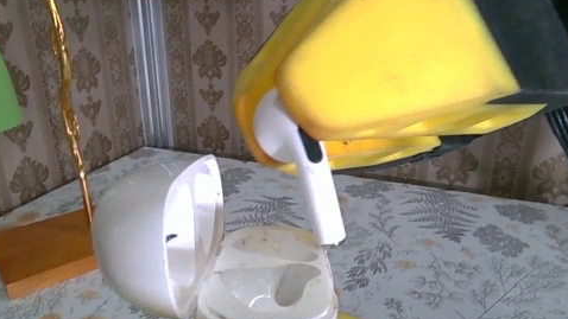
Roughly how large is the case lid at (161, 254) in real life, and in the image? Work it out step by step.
Physical span ~ 2.3 cm
Endpoints: (152, 167), (169, 317)
Span in the image = sqrt((169 - 152)**2 + (317 - 167)**2) = 151 px
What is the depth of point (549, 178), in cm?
65.8
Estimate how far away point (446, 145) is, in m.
0.126
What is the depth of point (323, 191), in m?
0.083
